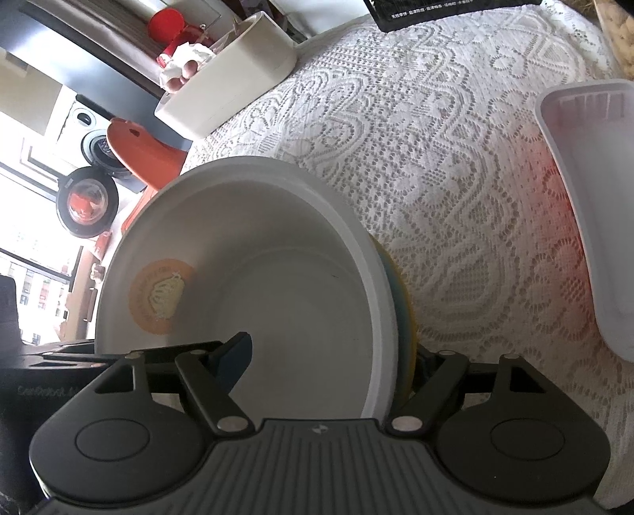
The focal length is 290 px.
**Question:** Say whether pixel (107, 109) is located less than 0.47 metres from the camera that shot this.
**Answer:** No.

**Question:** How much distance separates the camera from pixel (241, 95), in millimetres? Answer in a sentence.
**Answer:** The depth of pixel (241, 95) is 378 millimetres.

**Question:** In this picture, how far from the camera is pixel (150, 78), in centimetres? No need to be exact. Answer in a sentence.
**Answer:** From the lens, pixel (150, 78) is about 106 centimetres away.

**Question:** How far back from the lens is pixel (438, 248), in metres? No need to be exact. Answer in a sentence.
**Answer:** In this image, the depth of pixel (438, 248) is roughly 0.18 metres.

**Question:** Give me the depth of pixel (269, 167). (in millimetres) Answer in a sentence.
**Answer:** Pixel (269, 167) lies at roughly 101 millimetres from the camera.

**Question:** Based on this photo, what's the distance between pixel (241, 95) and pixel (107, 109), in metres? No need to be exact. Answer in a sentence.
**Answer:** distance from pixel (241, 95) to pixel (107, 109) is roughly 1.44 metres

